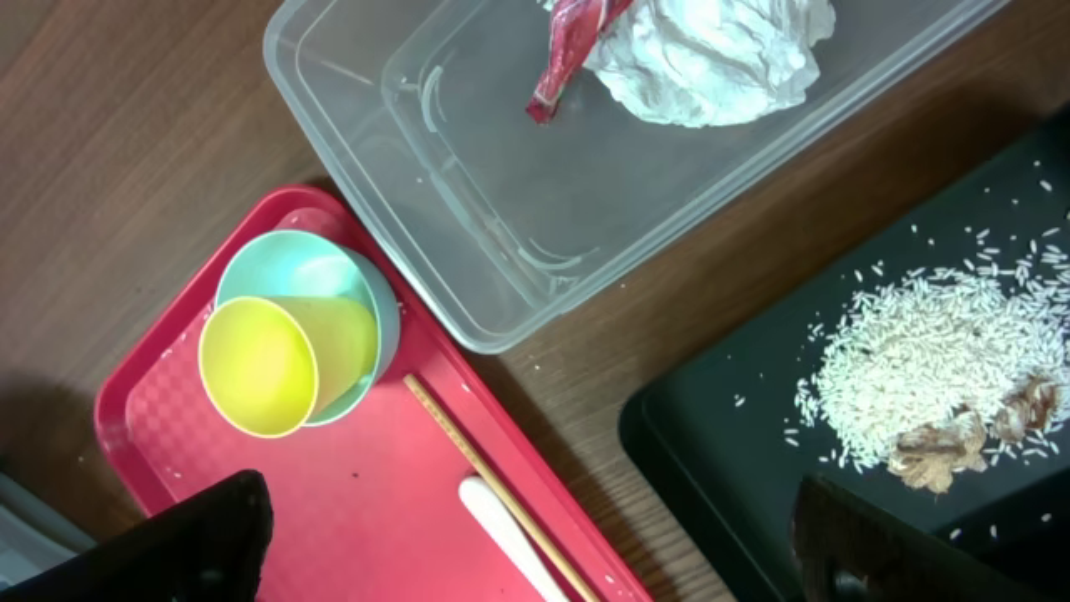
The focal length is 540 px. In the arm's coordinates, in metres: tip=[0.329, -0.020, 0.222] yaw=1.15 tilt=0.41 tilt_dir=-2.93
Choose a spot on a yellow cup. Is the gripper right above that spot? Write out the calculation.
Yellow cup: at (288, 345)
Where the gripper would land: (631, 321)
Error right in the image: about -0.190 m
Error up in the image: about -0.014 m
Image right, in the arm's axes = (cos(yaw), sin(yaw)) = (cos(1.15), sin(1.15)) = (0.408, 0.913)
Image up, in the arm's axes = (-sin(yaw), cos(yaw)) = (-0.913, 0.408)
Move = error right * image right + error up * image up = -0.190 * (0.408, 0.913) + (-0.014) * (-0.913, 0.408) = (-0.065, -0.179) m
New position = tip + move = (0.329, -0.020) + (-0.065, -0.179) = (0.264, -0.199) m
Distance to move = sqrt((-0.065)^2 + (-0.179)^2) = 0.190 m
Lined up (within 0.02 m)? 0.190 >= 0.02, so no
